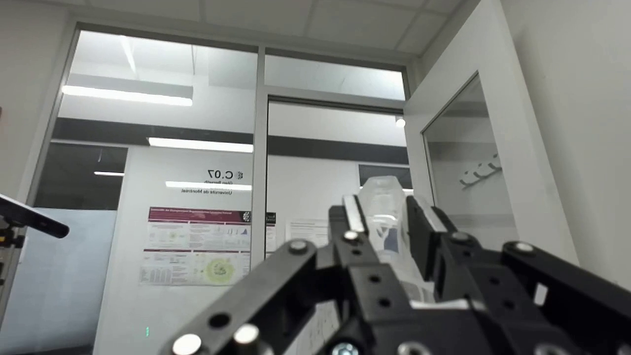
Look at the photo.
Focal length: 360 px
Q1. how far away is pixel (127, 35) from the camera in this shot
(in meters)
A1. 2.18

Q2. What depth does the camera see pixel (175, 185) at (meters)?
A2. 2.23

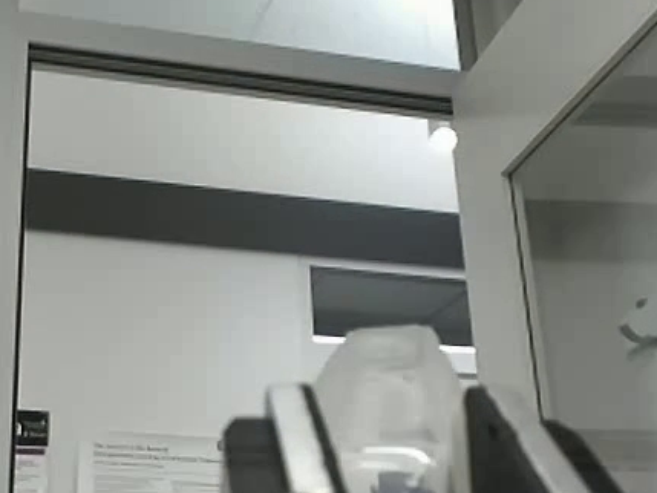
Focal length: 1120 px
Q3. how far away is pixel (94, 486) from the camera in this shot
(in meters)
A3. 2.27

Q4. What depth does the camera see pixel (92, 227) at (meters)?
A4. 2.33

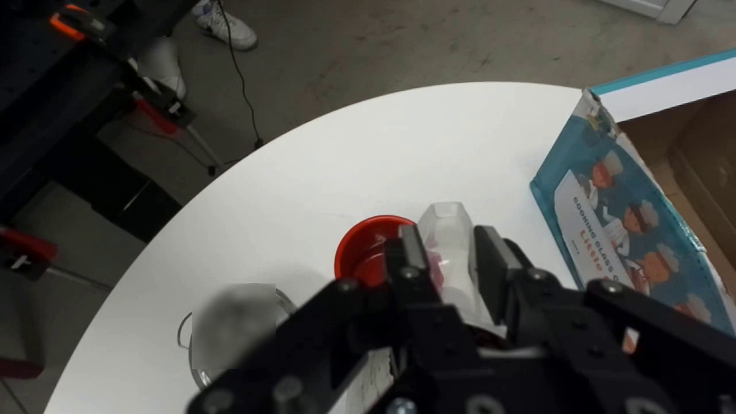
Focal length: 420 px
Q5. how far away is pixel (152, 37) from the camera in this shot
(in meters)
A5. 0.41

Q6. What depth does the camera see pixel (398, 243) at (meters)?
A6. 0.16

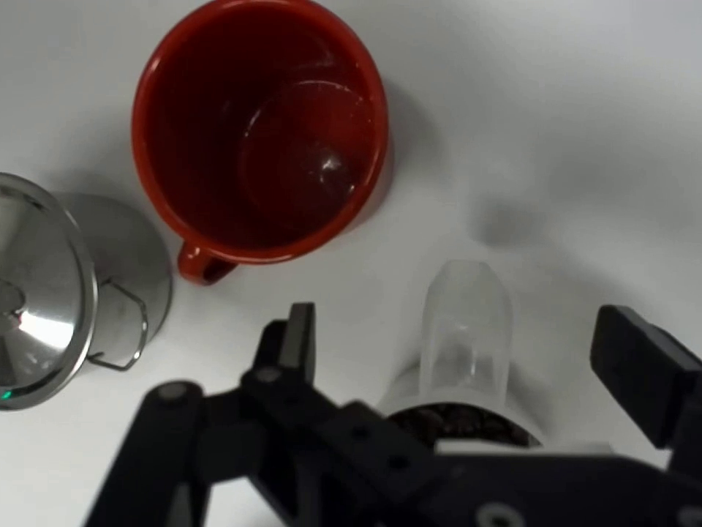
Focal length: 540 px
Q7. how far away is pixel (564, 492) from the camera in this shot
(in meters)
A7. 0.09

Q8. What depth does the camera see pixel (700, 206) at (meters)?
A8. 0.23

